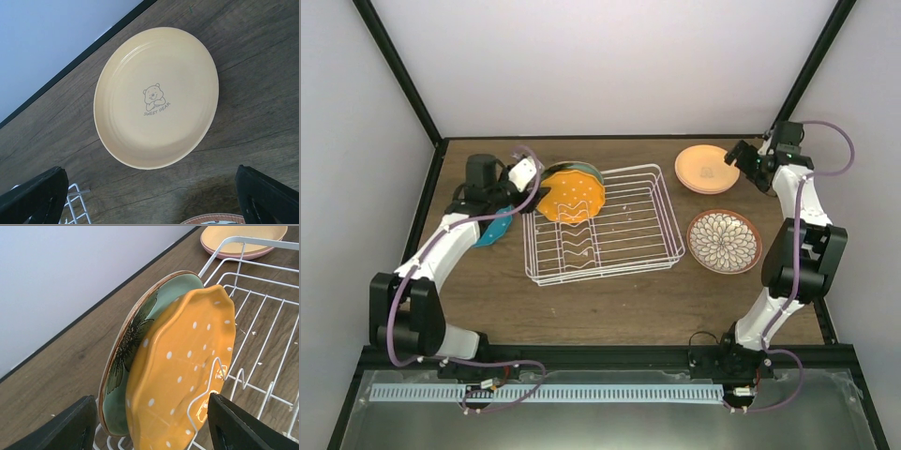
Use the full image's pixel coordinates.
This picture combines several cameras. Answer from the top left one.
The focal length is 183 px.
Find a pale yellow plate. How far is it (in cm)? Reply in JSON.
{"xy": [156, 95], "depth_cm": 27.2}
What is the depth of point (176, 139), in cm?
24.4
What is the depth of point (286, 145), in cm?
20.1
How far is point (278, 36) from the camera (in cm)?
21.7
